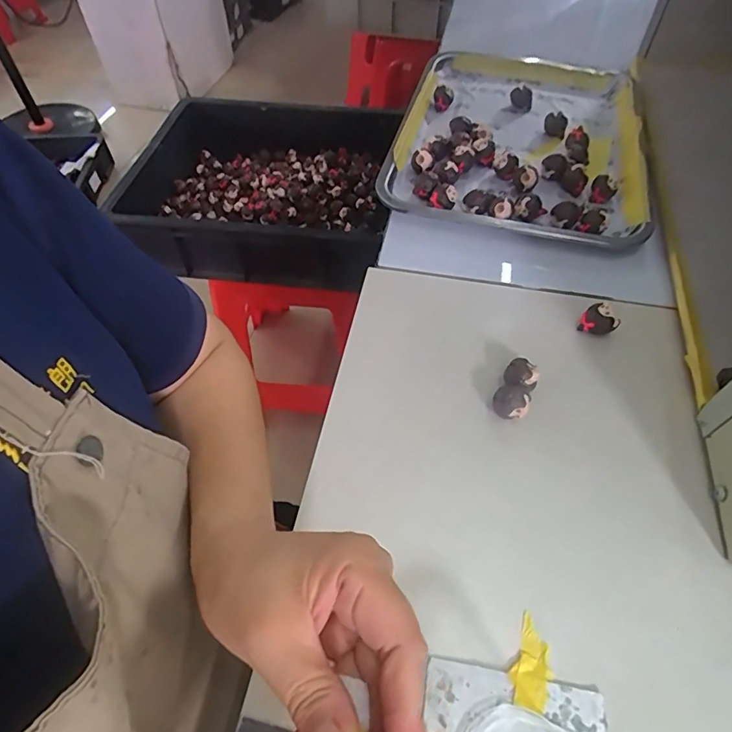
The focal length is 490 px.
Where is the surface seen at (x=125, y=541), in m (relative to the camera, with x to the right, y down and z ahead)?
(-0.109, 0.079, 0.222)

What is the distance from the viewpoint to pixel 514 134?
587 mm

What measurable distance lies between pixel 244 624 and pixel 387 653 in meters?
0.055

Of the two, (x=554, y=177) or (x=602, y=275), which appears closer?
(x=602, y=275)

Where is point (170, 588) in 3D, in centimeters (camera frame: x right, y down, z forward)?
(-9.7, 11.0, 24.2)

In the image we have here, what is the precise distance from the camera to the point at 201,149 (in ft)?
3.500

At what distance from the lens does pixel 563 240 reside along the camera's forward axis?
0.452m

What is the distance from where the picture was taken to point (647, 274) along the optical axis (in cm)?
43.6

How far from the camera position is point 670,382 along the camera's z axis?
37.5 cm

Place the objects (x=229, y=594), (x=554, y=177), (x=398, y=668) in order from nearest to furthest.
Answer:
(x=398, y=668), (x=229, y=594), (x=554, y=177)

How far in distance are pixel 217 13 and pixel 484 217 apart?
2501 mm

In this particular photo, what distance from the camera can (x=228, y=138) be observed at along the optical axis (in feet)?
3.417

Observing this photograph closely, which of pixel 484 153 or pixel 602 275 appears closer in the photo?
pixel 602 275

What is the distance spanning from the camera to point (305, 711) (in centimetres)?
17.3

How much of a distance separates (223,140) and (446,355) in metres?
0.884

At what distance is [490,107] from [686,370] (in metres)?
0.419

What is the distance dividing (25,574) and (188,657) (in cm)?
10.3

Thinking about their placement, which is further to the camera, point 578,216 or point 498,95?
point 498,95

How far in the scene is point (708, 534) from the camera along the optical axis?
12.24 inches

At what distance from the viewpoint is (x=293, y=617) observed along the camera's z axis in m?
0.187

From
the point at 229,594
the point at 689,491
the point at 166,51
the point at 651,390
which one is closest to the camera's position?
the point at 229,594

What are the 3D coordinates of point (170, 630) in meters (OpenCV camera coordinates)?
(-0.095, 0.128, 0.238)

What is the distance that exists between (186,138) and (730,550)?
1.141m
